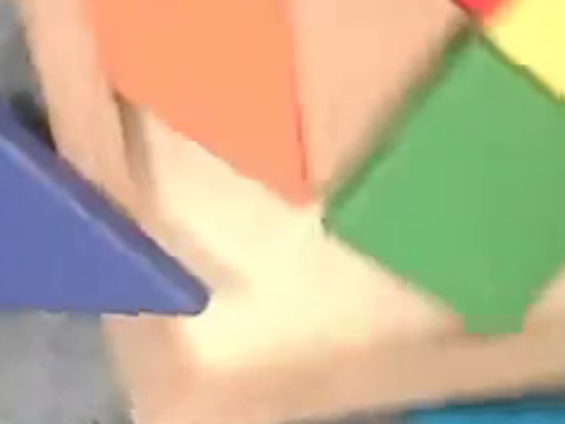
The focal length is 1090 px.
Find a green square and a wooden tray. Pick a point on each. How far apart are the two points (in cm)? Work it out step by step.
Green square: pixel (489, 185), depth: about 16.5 cm
Wooden tray: pixel (307, 336), depth: about 18.6 cm
Offset in the image plane: about 3.4 cm
Depth offset = 18.6 - 16.5 = 2.1 cm
Total distance = sqrt(offset in the image plane^2 + depth offset^2) = sqrt(3.4^2 + 2.1^2) = 4.0 cm
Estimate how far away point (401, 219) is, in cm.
16.7
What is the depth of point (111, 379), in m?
0.19
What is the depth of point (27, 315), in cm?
18.7
